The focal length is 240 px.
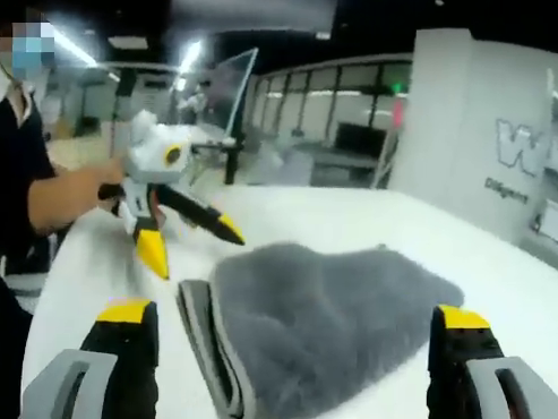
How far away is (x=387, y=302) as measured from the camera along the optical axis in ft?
0.858

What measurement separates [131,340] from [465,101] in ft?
9.026

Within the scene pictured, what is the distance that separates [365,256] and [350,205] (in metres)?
0.344

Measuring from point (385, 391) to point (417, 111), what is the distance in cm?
274.8

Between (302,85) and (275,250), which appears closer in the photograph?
(275,250)

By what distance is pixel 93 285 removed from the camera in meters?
0.204

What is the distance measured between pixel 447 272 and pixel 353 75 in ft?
13.835

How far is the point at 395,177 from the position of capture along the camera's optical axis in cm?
249.9

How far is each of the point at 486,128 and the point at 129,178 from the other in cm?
276.8

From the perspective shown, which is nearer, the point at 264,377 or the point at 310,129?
the point at 264,377

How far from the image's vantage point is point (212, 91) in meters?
0.725

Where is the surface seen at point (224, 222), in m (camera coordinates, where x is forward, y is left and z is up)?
(0.305, 0.070, -0.017)

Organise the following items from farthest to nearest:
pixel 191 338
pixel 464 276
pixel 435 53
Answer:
pixel 435 53
pixel 464 276
pixel 191 338

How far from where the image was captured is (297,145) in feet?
7.794

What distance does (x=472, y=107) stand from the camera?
171.3cm

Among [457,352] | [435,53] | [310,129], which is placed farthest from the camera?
[310,129]

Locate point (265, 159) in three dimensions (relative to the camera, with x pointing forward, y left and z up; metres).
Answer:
(2.753, 0.159, 0.586)

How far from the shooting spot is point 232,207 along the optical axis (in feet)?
1.677

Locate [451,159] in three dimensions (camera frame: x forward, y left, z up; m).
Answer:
(1.938, -1.742, 0.494)

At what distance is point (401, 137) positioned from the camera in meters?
2.375

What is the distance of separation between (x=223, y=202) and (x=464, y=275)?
1.774 feet

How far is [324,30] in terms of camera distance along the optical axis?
0.441 m

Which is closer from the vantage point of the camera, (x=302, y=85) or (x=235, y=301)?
(x=235, y=301)
